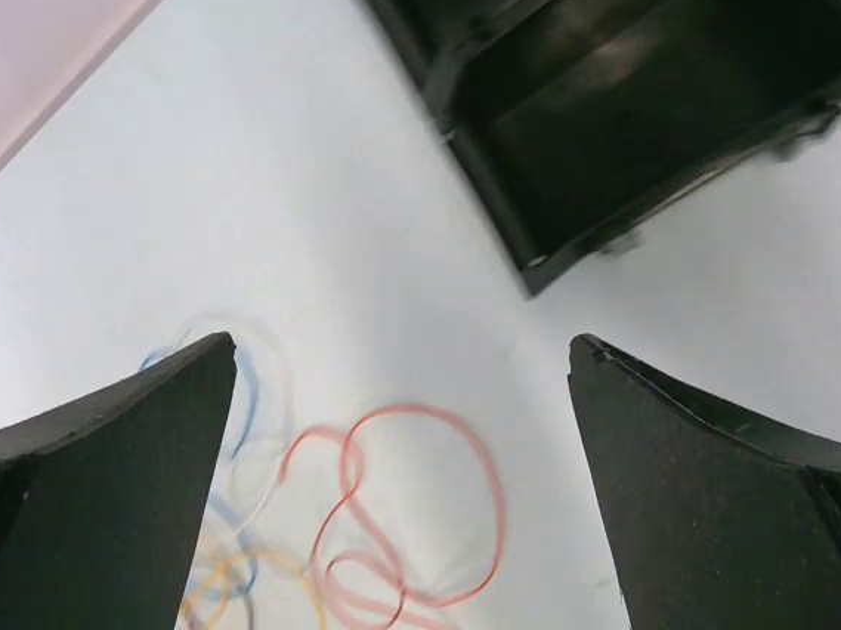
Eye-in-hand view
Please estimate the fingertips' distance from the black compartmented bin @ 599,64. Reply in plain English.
Close to 244 mm.

